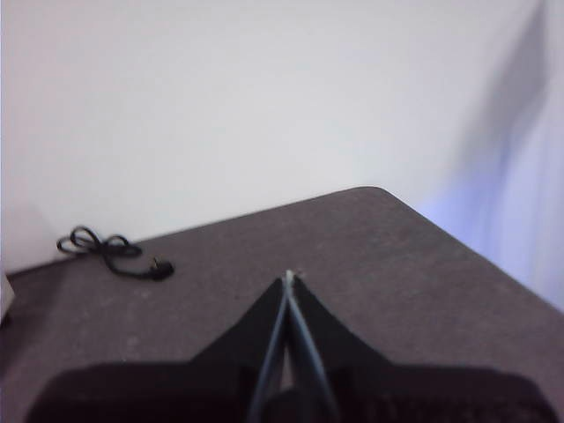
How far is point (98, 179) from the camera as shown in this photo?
2.420 ft

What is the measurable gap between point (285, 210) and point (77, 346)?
46.2cm

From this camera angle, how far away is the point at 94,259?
2.518 ft

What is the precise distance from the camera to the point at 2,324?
2.004ft

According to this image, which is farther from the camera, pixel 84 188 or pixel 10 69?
pixel 84 188

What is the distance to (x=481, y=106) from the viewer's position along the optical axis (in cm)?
87.7

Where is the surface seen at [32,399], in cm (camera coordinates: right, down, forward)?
(-30.4, 22.5, 46.9)

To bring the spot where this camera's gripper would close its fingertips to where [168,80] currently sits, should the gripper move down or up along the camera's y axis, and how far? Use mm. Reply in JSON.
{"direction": "up", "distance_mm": 254}

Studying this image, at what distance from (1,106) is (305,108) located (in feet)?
1.711

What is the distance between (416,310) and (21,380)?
20.18 inches

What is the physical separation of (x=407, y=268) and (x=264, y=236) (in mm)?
276

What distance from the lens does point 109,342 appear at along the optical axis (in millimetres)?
545

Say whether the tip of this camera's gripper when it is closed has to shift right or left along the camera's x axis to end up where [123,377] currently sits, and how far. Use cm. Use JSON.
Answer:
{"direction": "left", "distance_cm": 2.3}

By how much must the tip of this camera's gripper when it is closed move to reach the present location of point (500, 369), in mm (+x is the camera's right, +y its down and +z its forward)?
(226, 145, 292)

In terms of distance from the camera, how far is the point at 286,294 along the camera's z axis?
0.373 feet

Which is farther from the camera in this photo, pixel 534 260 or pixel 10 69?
pixel 534 260

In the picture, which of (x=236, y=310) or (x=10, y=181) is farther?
(x=10, y=181)

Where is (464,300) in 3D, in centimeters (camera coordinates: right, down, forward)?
(23.3, 12.1, 53.0)

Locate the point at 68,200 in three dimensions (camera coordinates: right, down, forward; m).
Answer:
(-0.407, -0.018, 0.737)

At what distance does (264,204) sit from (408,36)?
441 mm

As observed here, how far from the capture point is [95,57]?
2.148 ft

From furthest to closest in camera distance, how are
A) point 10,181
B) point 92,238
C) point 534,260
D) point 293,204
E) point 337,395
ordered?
point 534,260
point 293,204
point 92,238
point 10,181
point 337,395

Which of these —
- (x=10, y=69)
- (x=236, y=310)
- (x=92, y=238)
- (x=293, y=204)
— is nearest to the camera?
(x=236, y=310)

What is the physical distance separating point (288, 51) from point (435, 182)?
465mm

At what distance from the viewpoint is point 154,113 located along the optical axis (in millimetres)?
719

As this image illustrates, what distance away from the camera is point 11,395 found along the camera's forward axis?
0.479 meters

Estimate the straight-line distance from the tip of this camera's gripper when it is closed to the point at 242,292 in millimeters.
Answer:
491
